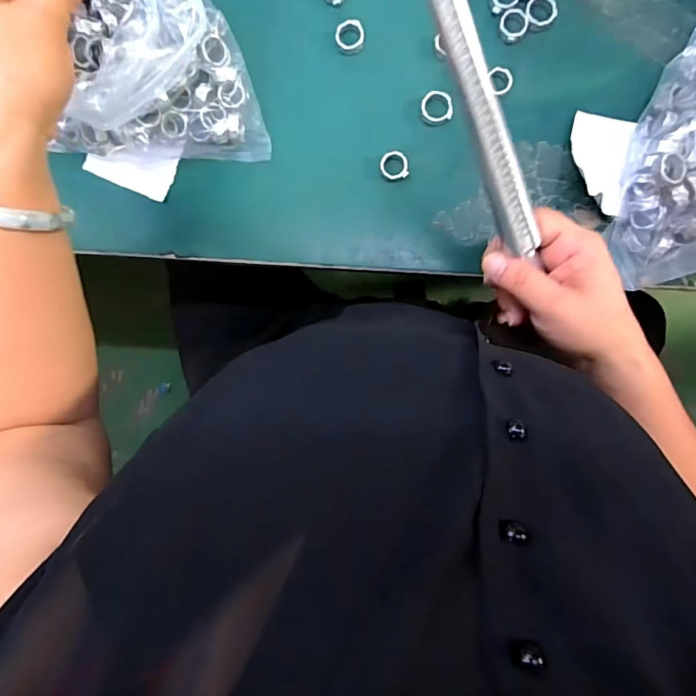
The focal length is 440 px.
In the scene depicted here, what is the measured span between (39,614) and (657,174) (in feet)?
1.32

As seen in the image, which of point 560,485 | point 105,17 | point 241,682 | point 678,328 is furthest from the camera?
point 678,328

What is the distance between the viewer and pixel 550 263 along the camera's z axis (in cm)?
28.3

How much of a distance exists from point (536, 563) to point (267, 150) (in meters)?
0.32

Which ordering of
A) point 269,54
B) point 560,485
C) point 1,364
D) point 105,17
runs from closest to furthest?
point 560,485, point 1,364, point 105,17, point 269,54

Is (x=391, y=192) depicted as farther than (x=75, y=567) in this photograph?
Yes

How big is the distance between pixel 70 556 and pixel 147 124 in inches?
12.06

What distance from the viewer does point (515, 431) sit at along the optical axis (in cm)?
20.4

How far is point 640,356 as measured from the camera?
28.4 cm

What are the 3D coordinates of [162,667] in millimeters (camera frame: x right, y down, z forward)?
(-57, 98, 136)

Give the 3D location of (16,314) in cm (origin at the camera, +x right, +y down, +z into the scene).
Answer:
(-19.2, -1.9, 25.7)

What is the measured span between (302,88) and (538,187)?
0.657 feet

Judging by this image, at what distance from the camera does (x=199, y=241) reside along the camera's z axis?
0.36 metres

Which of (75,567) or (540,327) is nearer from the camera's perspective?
(75,567)

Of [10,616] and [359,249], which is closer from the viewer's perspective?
[10,616]

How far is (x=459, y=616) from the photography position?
16.1cm

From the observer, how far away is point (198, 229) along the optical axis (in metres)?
0.36

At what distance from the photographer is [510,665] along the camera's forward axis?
15.3 centimetres

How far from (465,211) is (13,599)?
0.34 m

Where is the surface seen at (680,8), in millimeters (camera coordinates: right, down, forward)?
(249, -254, 331)

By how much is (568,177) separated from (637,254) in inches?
3.06

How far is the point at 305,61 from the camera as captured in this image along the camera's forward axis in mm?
347

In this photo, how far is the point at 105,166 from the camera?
35.1cm
